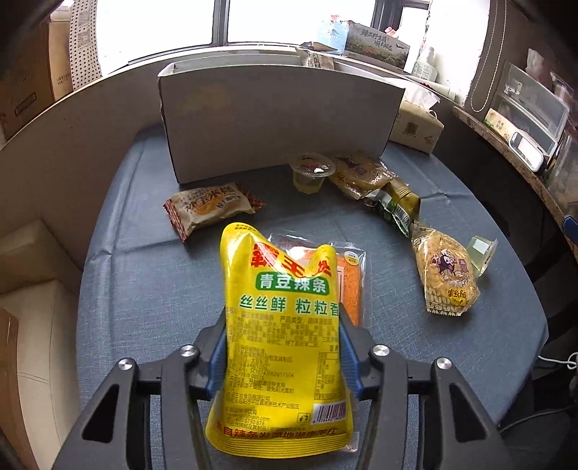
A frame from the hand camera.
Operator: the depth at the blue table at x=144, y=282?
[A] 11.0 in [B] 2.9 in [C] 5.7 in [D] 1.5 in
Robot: C
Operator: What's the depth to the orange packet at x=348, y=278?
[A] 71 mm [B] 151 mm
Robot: B
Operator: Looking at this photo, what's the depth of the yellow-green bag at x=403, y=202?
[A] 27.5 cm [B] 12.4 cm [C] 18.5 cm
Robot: C
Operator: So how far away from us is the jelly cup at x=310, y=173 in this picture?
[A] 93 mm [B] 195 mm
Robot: B
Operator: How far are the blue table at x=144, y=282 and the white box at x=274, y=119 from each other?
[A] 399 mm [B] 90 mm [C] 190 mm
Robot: C
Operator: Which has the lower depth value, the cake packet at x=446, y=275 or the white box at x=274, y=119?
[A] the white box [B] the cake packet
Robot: B
